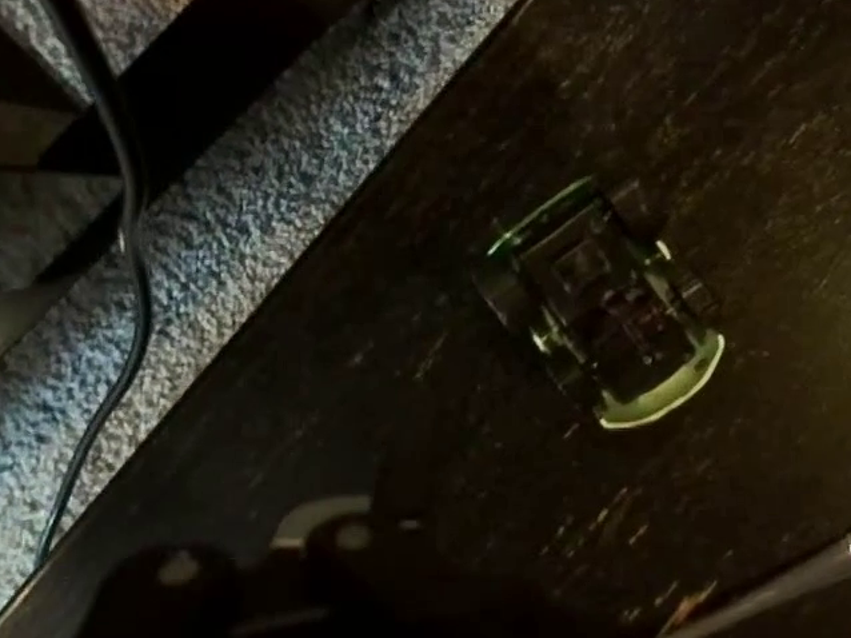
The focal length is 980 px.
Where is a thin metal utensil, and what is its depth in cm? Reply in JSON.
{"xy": [763, 598], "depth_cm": 38.8}
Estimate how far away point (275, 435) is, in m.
0.376
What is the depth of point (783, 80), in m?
0.364
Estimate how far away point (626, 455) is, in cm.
38.2
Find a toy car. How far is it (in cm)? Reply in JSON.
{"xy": [610, 314], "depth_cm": 35.1}
